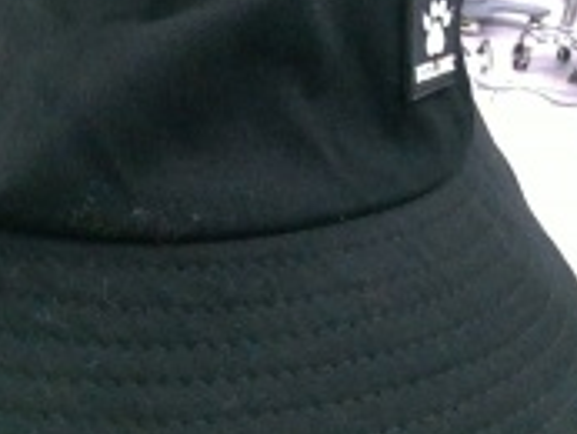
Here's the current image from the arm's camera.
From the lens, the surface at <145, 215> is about 6.4 in away.
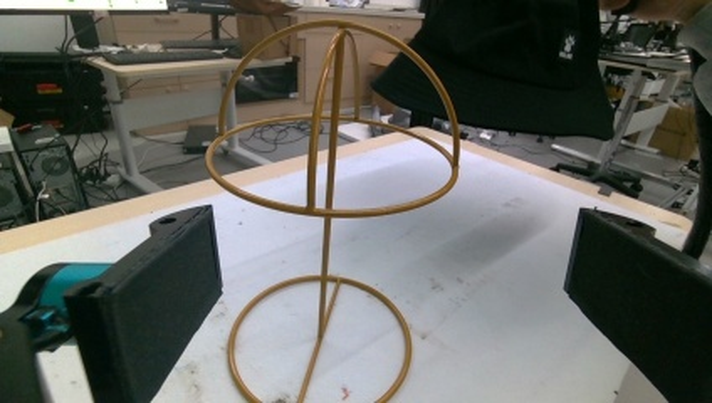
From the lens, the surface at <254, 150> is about 94.9 in away.
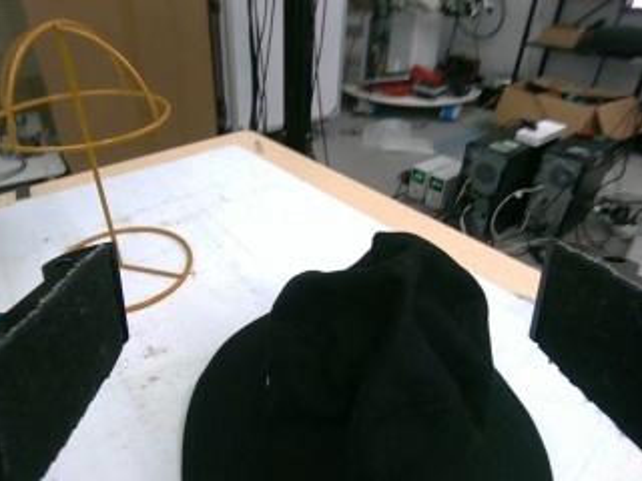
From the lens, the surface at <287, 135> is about 67.5 in away.
